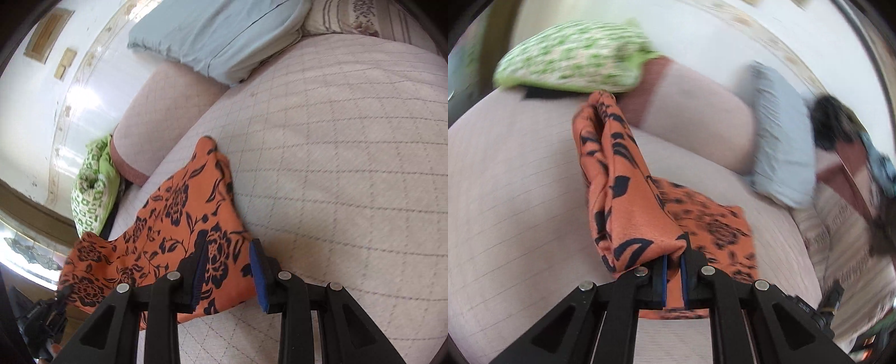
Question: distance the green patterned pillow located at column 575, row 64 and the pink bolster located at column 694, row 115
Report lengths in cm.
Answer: They're about 43.2 cm apart.

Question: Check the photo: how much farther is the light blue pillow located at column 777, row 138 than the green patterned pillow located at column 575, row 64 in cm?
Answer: 20.4 cm more distance.

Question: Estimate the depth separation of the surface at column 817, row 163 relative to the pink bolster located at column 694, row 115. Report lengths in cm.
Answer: That's about 10.5 cm.

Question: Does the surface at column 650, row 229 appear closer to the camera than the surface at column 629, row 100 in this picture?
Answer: yes

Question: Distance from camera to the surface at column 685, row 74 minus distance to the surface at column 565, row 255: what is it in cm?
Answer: It's 35.6 cm farther away.

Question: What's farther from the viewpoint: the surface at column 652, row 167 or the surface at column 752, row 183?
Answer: The surface at column 752, row 183 is more distant.

